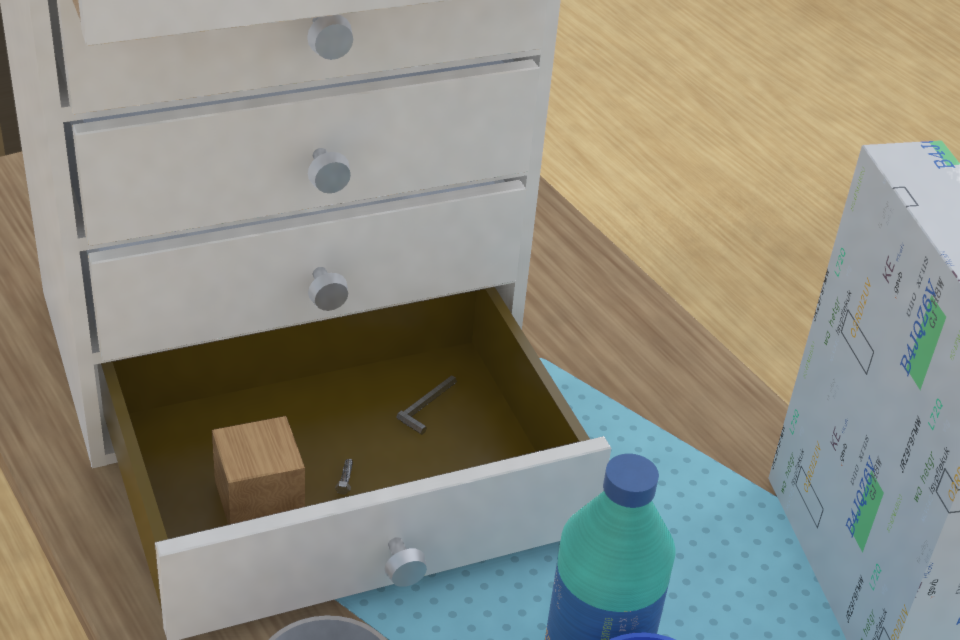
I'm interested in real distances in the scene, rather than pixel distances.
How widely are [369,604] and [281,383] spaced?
216 millimetres

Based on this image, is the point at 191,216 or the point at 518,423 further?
the point at 518,423

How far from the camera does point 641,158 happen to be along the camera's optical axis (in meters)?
2.585

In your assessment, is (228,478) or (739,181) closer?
(228,478)

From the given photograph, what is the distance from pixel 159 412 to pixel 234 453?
125 millimetres

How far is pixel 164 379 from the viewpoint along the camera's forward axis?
1.105 meters

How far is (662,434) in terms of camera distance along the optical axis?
3.793ft

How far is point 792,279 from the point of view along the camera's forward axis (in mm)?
2351

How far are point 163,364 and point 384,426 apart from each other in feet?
0.556

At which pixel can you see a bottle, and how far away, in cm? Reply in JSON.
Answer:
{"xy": [613, 559], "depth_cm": 85.0}

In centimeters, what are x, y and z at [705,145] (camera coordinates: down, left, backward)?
(-30.8, -39.8, -263.1)

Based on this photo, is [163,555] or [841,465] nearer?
[163,555]

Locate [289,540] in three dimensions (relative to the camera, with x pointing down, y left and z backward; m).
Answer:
(0.139, 0.120, -0.940)

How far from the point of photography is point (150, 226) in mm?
958

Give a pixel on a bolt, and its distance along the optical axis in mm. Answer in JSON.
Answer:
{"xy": [345, 477], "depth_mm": 1069}

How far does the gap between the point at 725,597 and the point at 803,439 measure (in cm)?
12.5

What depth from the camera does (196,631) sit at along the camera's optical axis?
37.84 inches

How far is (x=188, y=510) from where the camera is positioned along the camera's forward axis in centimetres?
104.3

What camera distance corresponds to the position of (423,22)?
36.95 inches
